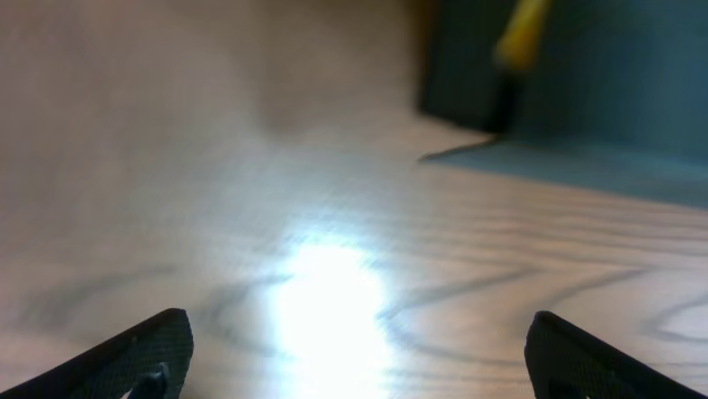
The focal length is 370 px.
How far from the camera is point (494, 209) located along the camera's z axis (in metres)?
0.215

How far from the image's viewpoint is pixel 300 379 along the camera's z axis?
0.240 m

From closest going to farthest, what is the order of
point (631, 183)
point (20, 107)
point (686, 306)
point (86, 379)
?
1. point (86, 379)
2. point (20, 107)
3. point (631, 183)
4. point (686, 306)

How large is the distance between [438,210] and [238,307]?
0.133 meters

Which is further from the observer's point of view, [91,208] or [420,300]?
[420,300]

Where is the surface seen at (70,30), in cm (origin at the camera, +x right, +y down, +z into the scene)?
(-13.2, -7.8, 16.8)

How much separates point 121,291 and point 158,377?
0.514 feet

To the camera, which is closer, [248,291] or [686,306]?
[248,291]

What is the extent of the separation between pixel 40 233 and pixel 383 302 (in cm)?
19.6

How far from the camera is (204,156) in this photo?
0.191 meters

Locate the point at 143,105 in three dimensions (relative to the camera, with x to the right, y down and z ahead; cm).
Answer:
(-10.5, -4.7, 18.1)

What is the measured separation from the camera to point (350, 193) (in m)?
0.204

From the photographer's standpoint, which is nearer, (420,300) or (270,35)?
(270,35)

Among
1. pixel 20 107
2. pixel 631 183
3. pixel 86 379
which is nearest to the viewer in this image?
pixel 86 379

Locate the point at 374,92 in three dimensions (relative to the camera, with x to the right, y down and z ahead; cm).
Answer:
(1.1, -5.5, 18.9)

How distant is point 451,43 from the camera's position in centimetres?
18.5

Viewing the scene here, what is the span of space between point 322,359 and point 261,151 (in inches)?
5.50

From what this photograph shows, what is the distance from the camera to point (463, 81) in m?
0.191

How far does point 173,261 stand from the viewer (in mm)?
207

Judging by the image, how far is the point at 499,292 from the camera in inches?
9.20

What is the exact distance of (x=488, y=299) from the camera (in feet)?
0.769

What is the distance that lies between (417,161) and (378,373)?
14.6 cm

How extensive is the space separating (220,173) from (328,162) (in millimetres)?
58
